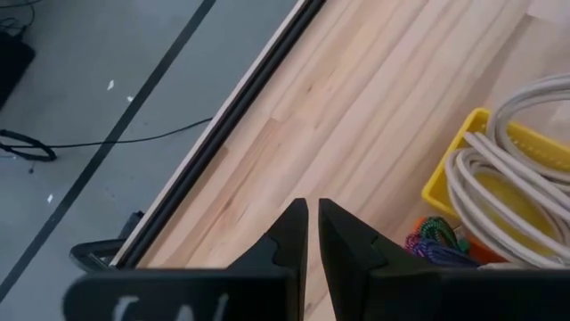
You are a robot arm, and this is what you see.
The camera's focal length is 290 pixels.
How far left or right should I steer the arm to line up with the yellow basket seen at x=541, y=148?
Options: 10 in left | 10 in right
10 in right
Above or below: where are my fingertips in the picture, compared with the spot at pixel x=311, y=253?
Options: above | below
above
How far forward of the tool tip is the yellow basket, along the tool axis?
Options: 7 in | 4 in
7 in
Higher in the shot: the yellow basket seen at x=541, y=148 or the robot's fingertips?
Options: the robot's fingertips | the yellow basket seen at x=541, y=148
the yellow basket seen at x=541, y=148
